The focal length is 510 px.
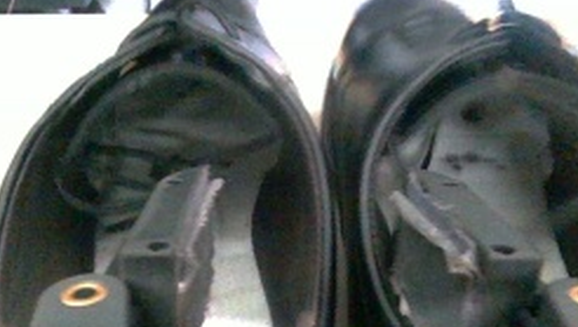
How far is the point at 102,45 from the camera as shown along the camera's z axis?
33.3 centimetres

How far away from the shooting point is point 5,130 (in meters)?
0.274

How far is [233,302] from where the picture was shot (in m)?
0.198

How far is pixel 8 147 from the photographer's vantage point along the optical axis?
263 millimetres
